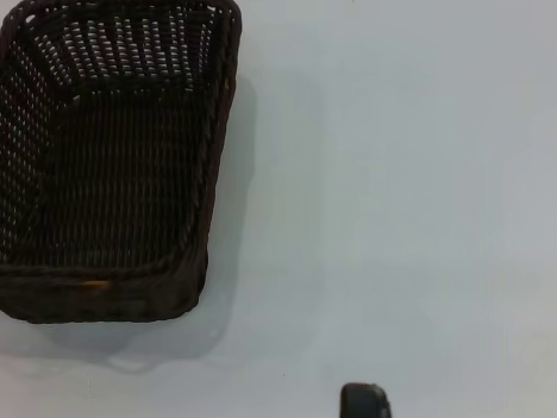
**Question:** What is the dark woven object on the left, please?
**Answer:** It is a wicker-style basket.

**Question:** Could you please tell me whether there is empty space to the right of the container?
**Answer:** Yes, the surface to the right of the container is empty.

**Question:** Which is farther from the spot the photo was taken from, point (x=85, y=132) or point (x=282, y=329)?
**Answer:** point (x=85, y=132)

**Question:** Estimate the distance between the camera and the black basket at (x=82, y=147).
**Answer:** 62.1 centimeters

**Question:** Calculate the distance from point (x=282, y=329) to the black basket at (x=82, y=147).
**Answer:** 24.3 centimeters

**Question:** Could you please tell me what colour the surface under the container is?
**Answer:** The surface is white, with a slightly greyish tint.

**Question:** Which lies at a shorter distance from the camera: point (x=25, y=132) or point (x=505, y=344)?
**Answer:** point (x=505, y=344)

